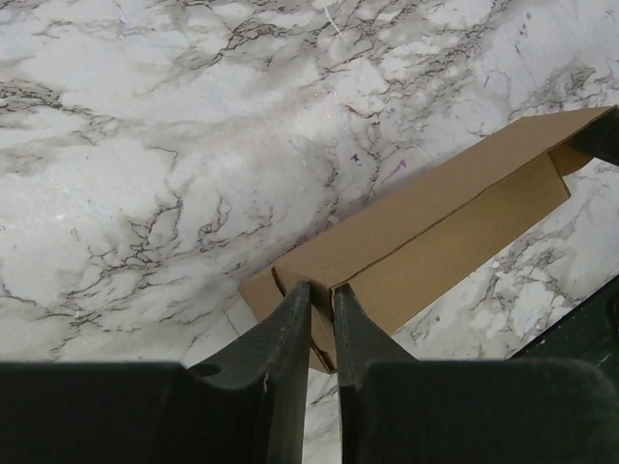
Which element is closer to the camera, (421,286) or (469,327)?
(421,286)

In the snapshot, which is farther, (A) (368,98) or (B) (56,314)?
(A) (368,98)

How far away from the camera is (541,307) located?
36.7 centimetres

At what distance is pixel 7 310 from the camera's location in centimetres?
22.0

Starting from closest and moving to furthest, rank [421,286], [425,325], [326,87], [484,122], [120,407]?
1. [120,407]
2. [421,286]
3. [326,87]
4. [425,325]
5. [484,122]

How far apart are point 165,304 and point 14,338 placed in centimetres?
7.2

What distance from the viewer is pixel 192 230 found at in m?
0.25

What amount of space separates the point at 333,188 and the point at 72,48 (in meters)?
0.17

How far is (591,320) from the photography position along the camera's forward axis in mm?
395

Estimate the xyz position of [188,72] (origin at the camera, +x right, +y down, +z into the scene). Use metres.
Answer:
(-0.070, -0.094, 0.251)

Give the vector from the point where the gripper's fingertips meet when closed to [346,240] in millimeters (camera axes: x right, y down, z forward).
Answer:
(11, -17, 27)

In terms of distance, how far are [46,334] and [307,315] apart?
0.17 m

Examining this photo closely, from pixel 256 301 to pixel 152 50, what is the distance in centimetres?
15.4

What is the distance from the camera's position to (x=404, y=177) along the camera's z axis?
30.9 cm

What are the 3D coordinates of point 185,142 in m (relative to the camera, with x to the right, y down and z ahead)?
(-0.072, -0.052, 0.251)

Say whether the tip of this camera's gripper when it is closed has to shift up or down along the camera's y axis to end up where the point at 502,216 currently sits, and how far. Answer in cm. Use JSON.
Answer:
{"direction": "up", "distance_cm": 2.9}

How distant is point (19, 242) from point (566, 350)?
0.44 m

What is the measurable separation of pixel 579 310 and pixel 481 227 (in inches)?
10.40

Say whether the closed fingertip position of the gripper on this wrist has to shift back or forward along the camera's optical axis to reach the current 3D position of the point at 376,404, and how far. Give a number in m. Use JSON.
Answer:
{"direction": "back", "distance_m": 0.116}

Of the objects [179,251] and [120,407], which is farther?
[179,251]

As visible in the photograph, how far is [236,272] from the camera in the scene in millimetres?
263

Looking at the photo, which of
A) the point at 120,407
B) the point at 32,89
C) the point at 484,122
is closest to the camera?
the point at 120,407

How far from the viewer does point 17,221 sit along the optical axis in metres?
0.22

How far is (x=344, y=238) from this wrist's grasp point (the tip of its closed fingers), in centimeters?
3.7

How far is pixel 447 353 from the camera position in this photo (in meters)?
0.33

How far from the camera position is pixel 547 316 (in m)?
0.37

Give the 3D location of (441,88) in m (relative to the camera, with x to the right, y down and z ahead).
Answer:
(0.104, -0.113, 0.321)
